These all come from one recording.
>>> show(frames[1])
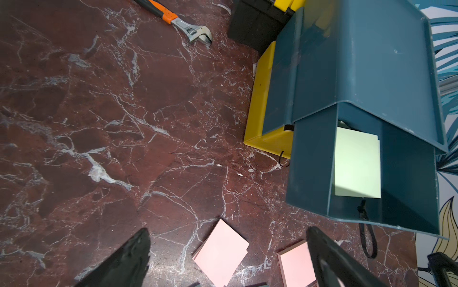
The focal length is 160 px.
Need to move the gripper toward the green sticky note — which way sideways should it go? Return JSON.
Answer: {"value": "right"}
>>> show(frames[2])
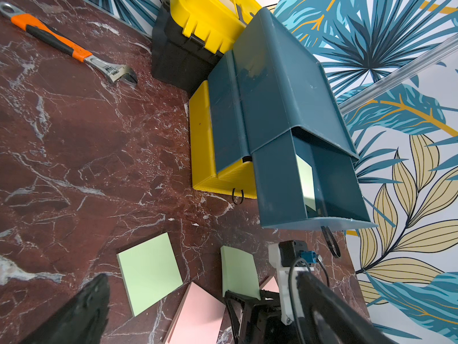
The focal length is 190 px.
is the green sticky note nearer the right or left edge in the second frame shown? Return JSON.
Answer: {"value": "left"}
